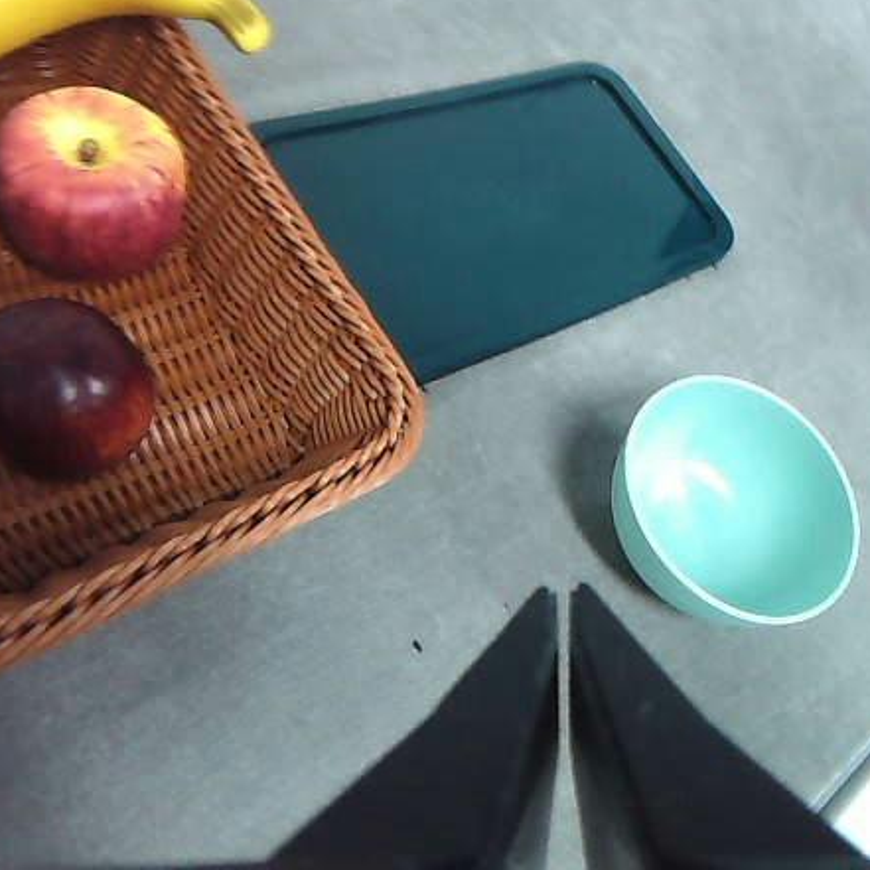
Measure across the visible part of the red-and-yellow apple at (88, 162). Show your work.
Real size ≈ 7.3 cm
Edge pixels: (88, 87), (88, 279)
Size in pixels = 279 - 87 = 192 px
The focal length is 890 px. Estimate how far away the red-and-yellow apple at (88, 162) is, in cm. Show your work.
Distance = focal length × real size / size in pixels = 890 × 7.3 / 192 = 33.8 cm
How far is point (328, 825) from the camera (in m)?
0.07
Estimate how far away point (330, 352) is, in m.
0.36
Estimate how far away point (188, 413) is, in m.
0.37
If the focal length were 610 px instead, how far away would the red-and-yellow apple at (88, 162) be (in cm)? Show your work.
Distance = focal length × real size / size in pixels = 610 × 7.3 / 192 = 23.2 cm
